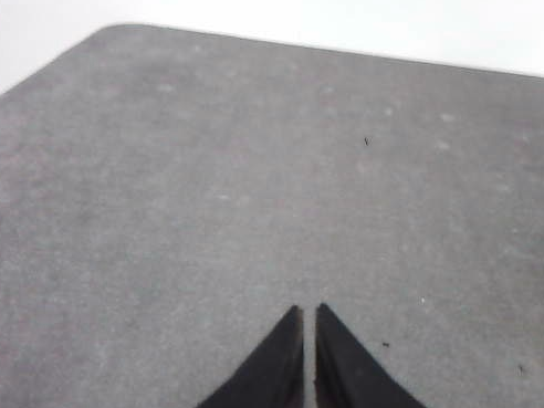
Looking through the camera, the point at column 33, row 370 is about 0.246 metres away.
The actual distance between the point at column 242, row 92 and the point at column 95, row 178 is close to 0.220 metres.
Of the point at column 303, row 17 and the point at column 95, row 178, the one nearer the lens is the point at column 95, row 178.
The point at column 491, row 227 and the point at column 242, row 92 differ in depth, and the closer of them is the point at column 491, row 227.
